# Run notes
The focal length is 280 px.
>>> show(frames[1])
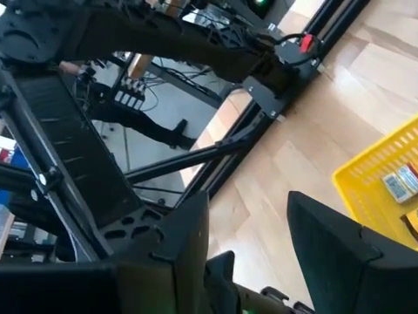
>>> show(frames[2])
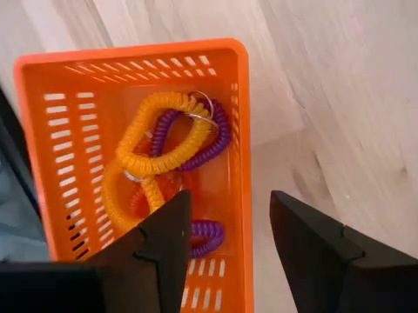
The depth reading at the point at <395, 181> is 17.6 cm.
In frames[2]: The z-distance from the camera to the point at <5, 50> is 19.6 cm.
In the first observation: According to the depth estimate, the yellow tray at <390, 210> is 30.1 cm from the camera.
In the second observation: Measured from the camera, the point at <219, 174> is 19.1 cm away.
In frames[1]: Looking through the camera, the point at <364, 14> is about 43.2 cm away.
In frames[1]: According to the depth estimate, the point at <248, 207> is 50.4 cm from the camera.
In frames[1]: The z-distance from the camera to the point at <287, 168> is 45.8 cm.
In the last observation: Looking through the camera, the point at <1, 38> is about 19.5 cm away.
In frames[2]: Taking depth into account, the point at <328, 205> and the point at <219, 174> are 7.5 cm apart.
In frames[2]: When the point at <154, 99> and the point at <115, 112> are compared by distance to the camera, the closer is the point at <154, 99>.
